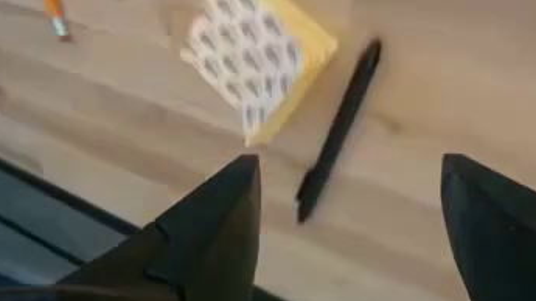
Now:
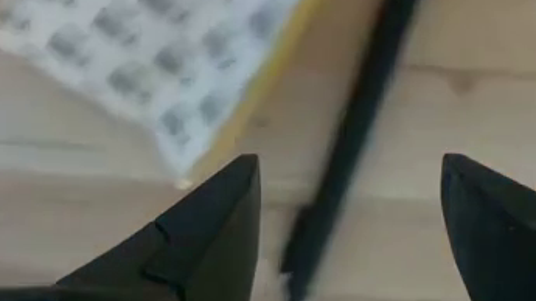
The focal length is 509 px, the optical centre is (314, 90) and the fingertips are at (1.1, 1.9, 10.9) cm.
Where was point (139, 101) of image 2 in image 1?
[237, 99]
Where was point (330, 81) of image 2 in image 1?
[325, 112]
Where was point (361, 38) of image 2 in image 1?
[341, 95]
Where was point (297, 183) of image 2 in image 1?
[307, 157]
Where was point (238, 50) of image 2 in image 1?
[276, 91]
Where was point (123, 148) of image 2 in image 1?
[229, 117]
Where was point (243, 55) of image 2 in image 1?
[281, 92]
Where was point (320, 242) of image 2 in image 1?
[318, 190]
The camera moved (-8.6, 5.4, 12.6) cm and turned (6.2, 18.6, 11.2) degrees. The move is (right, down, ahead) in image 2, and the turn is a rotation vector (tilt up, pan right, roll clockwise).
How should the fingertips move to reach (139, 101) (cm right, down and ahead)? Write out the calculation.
Same point in image 1: (237, 99)
Lens distortion: small
Without the rotation = (237, 99) rotated by (-6.2, -18.6, -11.2) degrees = (61, 193)
Disparity in y = 193 − 101 = 92 px
Pixels from centre = 193 − 90 = 103 px
Depth = (focal length × move down − pixels from centre × move ahead) / disparity = (509 × 5.4 − 103 × 12.6) / 92 = (2748.6 − 1297.8) / 92 = 1450.8 / 92 = 15.8 cm
Right of the camera = (x − centre x) × depth / focal length = (139 − 314) × 15.8 / 509 = -5.4 cm
Down from the camera = (y − centre y) × depth / focal length = (101 − 90) × 15.8 / 509 = 0.3 cm
Offset = (right, down, depth) − fingertips = (-5.4, 0.3, 15.8) − (1.1, 1.9, 10.9) = (-6.5, -1.6, 4.9) cm
Is that point where the fingertips would close? no
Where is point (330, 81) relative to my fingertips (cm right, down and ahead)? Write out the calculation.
Same point in image 1: (325, 112)
Lens distortion: small
Without the rotation = (325, 112) rotated by (-6.2, -18.6, -11.2) degrees = (165, 184)
Disparity in x = 165 − 330 = -165 px
Pixels from centre = 165 − 314 = -149 px
Depth = (focal length × move right − pixels from centre × move ahead) / disparity = (509 × (-8.6) − (-149) × 12.6) / (-165) = (-4377.4 − (-1877.4)) / (-165) = -2500 / (-165) = 15.2 cm
Right of the camera = (x − centre x) × depth / focal length = (330 − 314) × 15.2 / 509 = 0.5 cm
Down from the camera = (y − centre y) × depth / focal length = (81 − 90) × 15.2 / 509 = -0.3 cm
Offset = (right, down, depth) − fingertips = (0.5, -0.3, 15.2) − (1.1, 1.9, 10.9) = (-0.6, -2.2, 4.3) cm
Is that point where the fingertips would close? no
